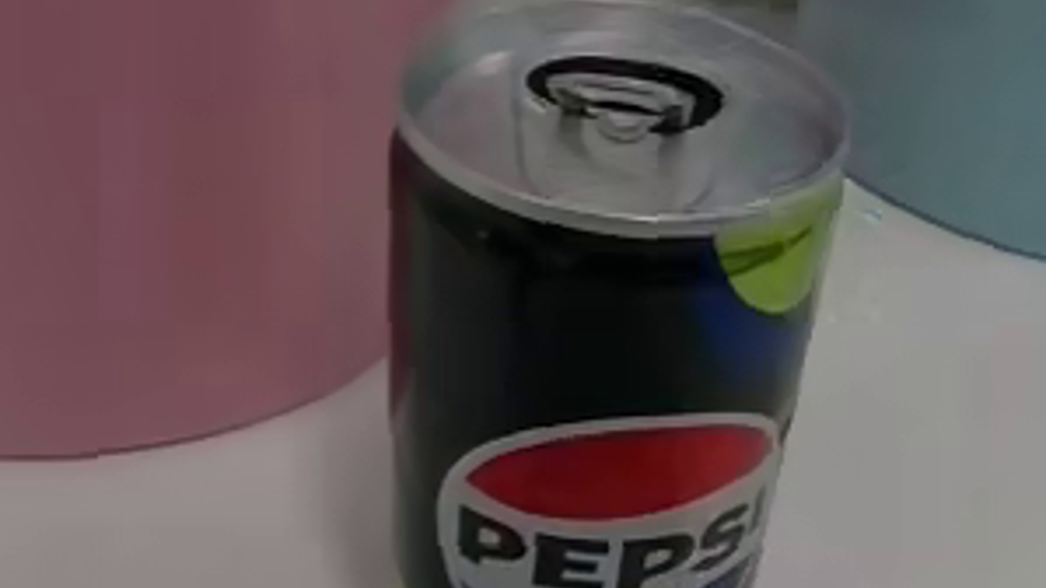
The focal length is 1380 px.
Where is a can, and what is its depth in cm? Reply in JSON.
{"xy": [606, 411], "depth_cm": 15.1}
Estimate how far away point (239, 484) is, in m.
0.246
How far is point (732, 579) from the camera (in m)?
0.180
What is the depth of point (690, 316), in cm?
14.5
